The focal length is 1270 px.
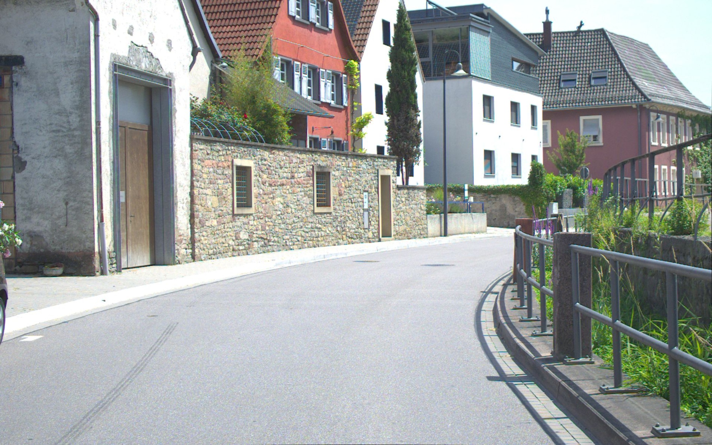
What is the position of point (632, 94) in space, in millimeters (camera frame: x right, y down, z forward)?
(17208, -7595, 78552)

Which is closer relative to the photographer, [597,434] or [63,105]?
[597,434]

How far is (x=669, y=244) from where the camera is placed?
43.4ft

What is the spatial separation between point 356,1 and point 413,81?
6423 mm

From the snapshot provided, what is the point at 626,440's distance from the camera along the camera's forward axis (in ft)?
25.1

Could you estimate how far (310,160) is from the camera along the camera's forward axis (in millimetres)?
36661

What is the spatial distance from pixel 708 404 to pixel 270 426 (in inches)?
121

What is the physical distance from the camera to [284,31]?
41017mm

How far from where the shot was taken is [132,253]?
1016 inches

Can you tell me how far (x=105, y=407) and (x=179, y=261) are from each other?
63.3 feet

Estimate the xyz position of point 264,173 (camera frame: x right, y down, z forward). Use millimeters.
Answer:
(-2345, -1168, 33637)

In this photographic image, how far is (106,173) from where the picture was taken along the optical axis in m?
24.4

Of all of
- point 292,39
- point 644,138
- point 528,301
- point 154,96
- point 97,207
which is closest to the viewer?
point 528,301

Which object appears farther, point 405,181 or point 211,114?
point 405,181

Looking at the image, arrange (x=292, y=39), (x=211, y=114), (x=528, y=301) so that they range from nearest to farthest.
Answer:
(x=528, y=301) < (x=211, y=114) < (x=292, y=39)

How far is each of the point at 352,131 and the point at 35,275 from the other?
2387 cm

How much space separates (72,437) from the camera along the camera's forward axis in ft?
27.1

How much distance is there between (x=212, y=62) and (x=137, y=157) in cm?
1016

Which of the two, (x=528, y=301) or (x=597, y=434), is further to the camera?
(x=528, y=301)

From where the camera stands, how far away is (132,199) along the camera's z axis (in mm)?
25777

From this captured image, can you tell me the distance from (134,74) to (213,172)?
4771 mm

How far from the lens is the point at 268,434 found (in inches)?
333

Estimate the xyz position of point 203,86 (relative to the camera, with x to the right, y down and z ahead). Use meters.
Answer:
(-4.29, -3.73, 36.28)
